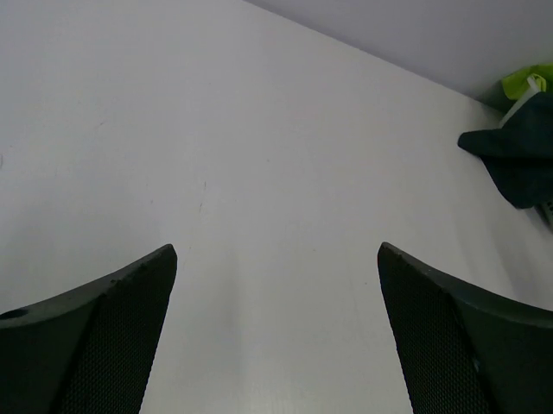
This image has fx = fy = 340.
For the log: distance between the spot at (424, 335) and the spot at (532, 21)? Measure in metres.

0.768 metres

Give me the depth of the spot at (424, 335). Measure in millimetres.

103 millimetres

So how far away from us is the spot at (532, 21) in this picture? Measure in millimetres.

616 millimetres

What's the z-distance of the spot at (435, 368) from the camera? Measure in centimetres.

9.6 centimetres

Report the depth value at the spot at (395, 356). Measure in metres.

0.334 metres

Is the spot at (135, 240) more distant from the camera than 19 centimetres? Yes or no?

Yes

